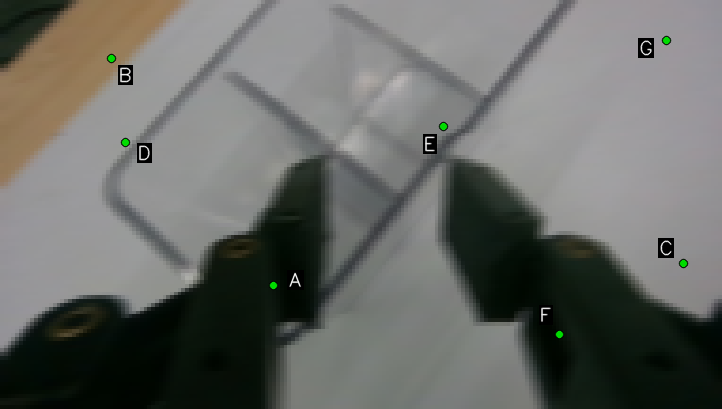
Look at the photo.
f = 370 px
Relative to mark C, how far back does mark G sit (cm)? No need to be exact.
About 3 cm.

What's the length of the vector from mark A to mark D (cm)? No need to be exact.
Straight line: 20 cm.

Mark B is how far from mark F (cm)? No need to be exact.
31 cm

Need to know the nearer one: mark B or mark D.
Closer: mark D

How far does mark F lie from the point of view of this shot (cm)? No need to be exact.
Roughly 7 cm from the viewpoint.

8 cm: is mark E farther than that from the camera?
Yes.

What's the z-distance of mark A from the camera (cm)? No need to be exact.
Around 7 cm.

